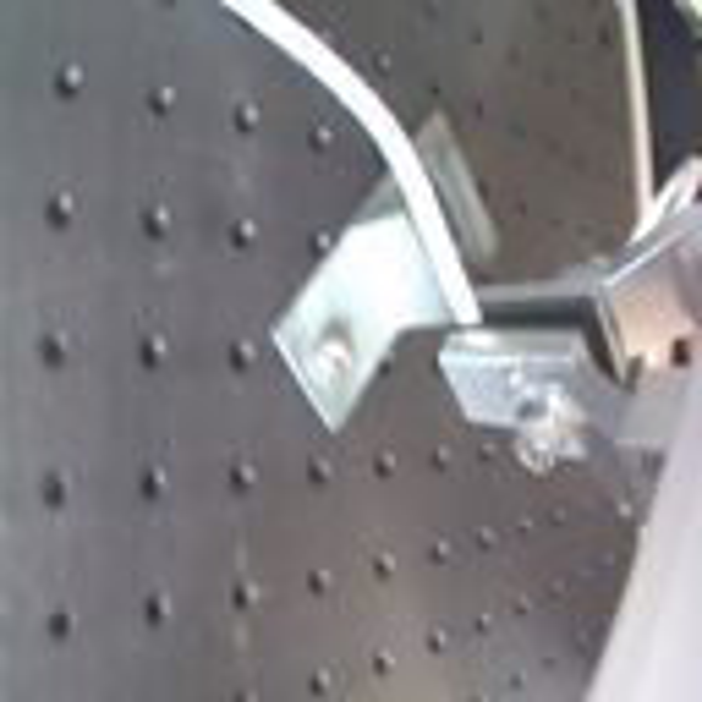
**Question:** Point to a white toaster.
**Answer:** white toaster not visible

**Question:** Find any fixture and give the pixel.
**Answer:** [370, 287]

